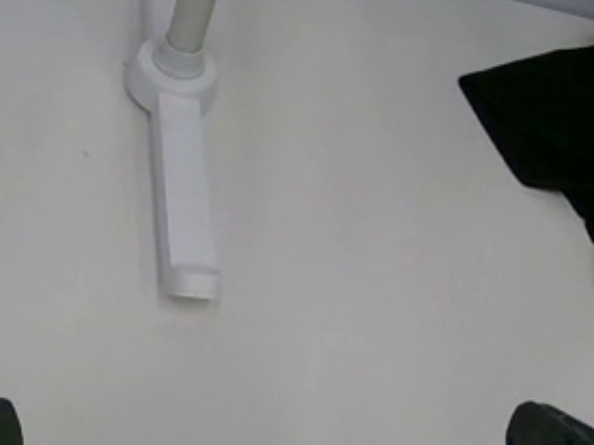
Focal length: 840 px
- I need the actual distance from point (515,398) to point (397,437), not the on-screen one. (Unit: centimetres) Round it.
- Somewhere around 9 centimetres.
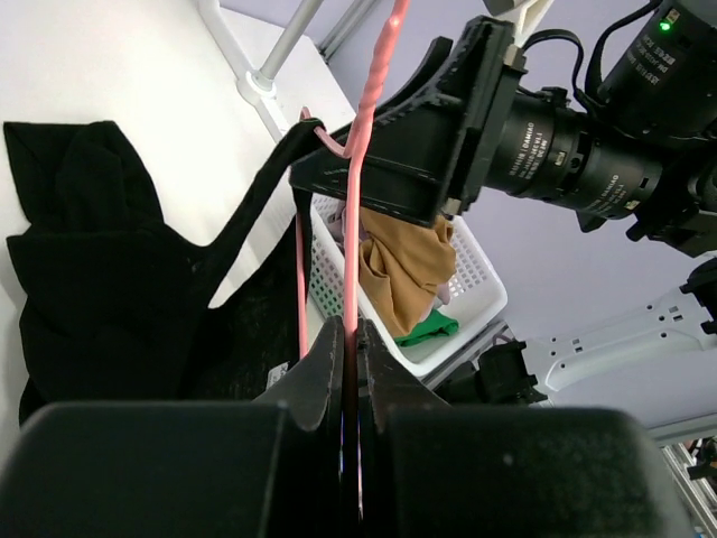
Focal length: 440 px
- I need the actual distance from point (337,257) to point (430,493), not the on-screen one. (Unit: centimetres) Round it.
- Somewhere around 46 centimetres.
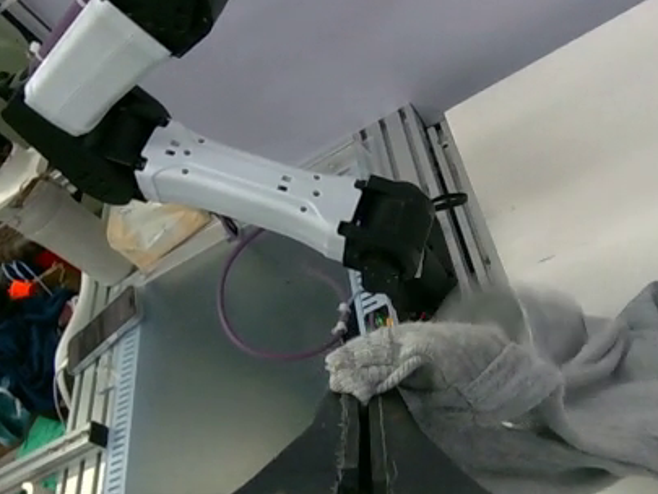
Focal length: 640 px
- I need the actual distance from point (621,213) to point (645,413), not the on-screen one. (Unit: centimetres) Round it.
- Somewhere around 24 centimetres.
